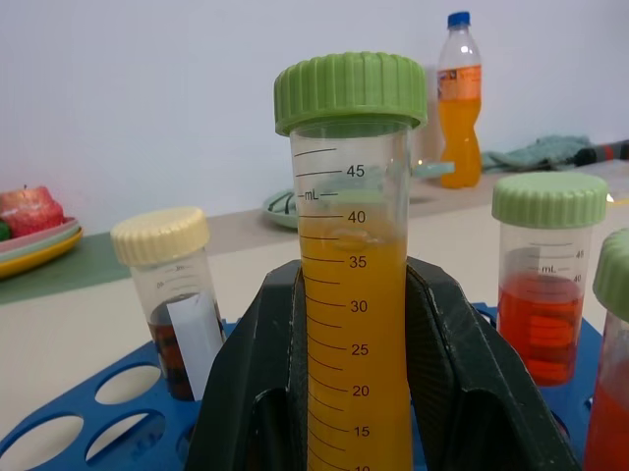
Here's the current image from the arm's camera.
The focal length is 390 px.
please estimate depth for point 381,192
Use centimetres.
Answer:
8.1 cm
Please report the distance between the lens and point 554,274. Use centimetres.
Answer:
12.7 cm
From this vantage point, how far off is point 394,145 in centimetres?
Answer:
8.1 cm
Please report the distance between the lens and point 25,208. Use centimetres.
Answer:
47.2 cm
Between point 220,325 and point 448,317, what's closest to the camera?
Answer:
point 448,317
